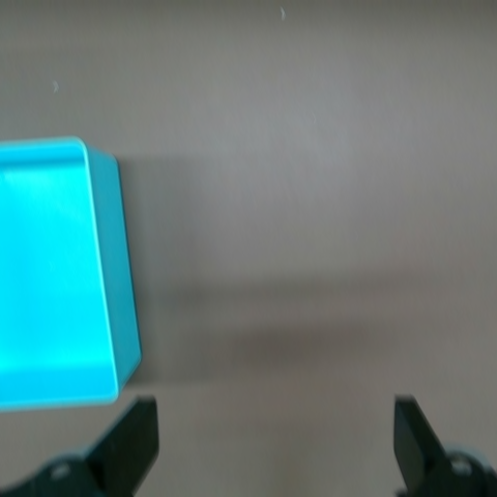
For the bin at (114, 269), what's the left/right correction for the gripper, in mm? left by 231 millimeters
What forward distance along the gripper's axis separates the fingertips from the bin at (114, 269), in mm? about 349 millimeters
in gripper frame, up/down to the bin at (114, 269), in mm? up by 10 millimeters
